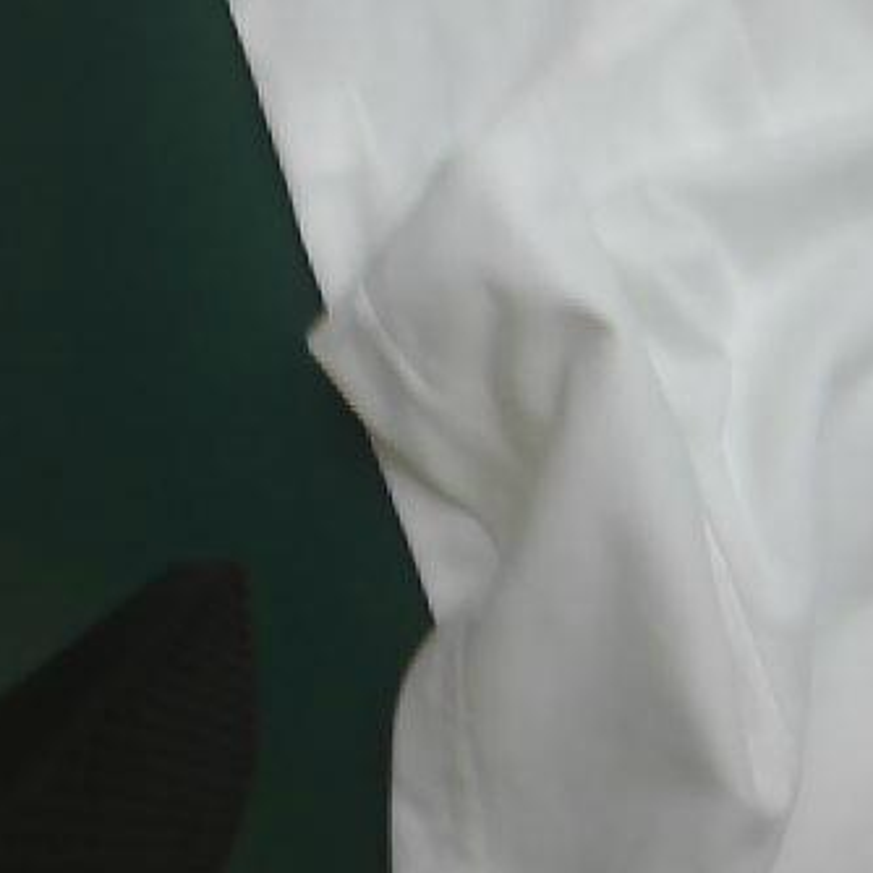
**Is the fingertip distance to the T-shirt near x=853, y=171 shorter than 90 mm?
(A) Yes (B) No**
(B)

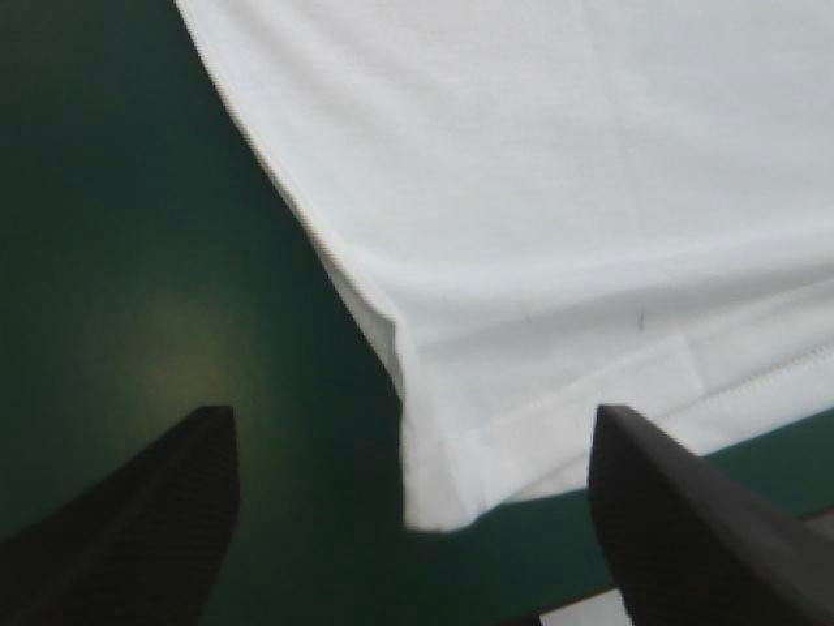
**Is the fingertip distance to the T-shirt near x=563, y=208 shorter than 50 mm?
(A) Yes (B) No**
(B)

